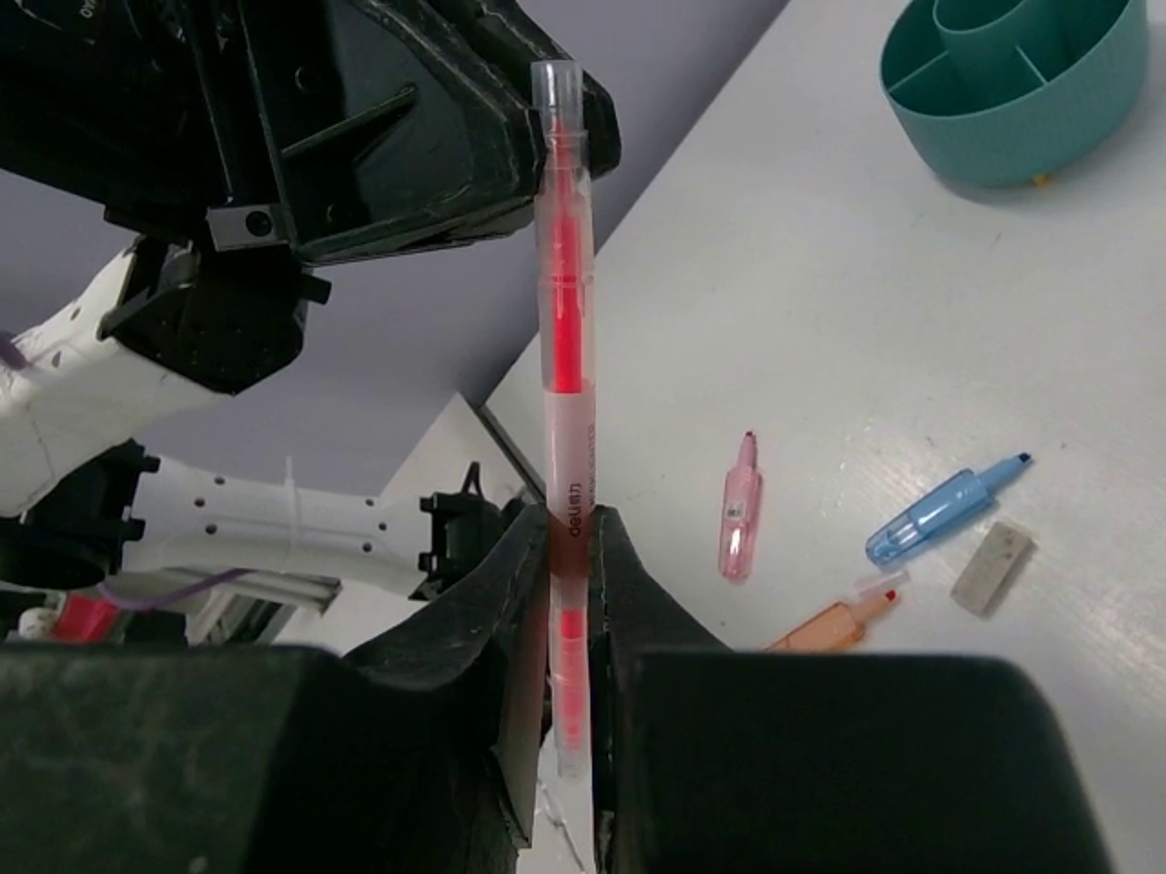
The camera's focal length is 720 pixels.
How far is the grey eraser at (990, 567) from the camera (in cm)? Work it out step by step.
Physical size ~ 5.3 cm
Edge pixels: (965, 606), (1015, 530)
Apparent size = sqrt((1015 - 965)**2 + (606 - 530)**2) = 91 px
Distance = focal length * physical size / apparent size = 720 * 5.3 / 91 = 41.9 cm
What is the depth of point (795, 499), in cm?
52.6
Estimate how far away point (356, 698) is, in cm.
3.5
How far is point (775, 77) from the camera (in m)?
0.709
